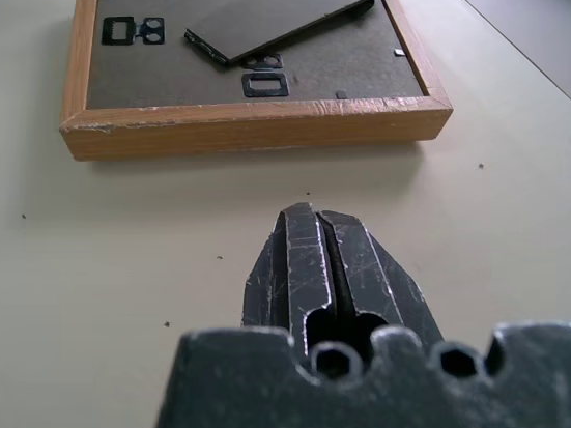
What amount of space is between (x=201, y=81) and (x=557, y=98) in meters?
0.185

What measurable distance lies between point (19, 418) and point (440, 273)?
146 mm

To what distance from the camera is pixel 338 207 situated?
0.569 ft

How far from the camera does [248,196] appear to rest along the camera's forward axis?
6.64 inches

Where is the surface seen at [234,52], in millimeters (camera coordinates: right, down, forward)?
(-22, -71, 179)

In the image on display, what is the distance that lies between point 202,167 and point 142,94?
3.7 cm

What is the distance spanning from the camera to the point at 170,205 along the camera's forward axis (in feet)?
0.531

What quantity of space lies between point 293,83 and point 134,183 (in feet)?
0.262

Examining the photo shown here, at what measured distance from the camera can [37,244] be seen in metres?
0.142

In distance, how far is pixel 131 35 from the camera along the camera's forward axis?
0.601 feet

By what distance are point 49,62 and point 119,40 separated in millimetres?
46

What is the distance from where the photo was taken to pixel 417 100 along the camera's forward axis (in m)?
0.184

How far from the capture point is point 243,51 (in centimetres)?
17.9

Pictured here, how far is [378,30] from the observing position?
0.213m

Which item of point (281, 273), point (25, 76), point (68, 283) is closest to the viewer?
point (281, 273)

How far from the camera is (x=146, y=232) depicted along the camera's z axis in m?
0.153

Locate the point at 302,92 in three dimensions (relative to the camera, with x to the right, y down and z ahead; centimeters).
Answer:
(0.7, -5.2, 17.5)

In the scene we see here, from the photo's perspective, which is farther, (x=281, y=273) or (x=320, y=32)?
(x=320, y=32)

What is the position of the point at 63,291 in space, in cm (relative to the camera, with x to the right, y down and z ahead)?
(-7.3, 2.6, 13.3)

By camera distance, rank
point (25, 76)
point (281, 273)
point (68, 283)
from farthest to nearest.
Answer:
1. point (25, 76)
2. point (68, 283)
3. point (281, 273)

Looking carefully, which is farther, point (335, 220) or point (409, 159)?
point (409, 159)

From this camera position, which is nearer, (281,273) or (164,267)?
(281,273)

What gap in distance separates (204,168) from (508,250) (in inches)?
5.12
